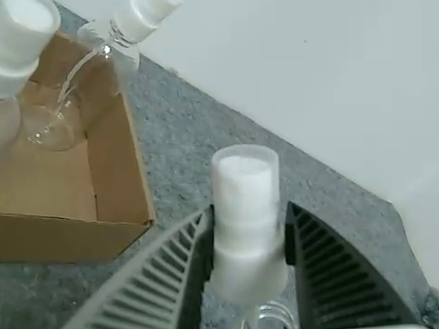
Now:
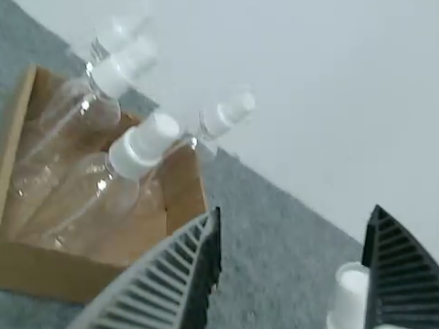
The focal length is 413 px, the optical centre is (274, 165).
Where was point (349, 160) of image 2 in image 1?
[303, 68]
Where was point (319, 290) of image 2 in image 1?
hidden
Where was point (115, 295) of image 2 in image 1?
on the gripper
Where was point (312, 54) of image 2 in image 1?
out of view
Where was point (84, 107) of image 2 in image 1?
out of view
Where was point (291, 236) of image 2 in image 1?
hidden
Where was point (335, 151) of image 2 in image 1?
[287, 59]
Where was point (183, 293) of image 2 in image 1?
on the gripper
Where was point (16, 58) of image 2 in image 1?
out of view
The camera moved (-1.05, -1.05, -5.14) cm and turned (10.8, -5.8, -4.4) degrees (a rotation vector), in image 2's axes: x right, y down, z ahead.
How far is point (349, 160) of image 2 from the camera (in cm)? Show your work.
Same point in image 1: (303, 68)
Lens distortion: small
With the camera's turn undone = (303, 68) rotated by (-10.8, 5.8, 4.4) degrees = (349, 151)
Disparity in y = 151 - 160 = -9 px, too small to triangulate
Estimated depth ≈ 56.8 cm
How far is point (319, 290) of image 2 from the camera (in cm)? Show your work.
Same point in image 1: hidden, so can't triangulate
Estimated depth ≈ 40.8 cm
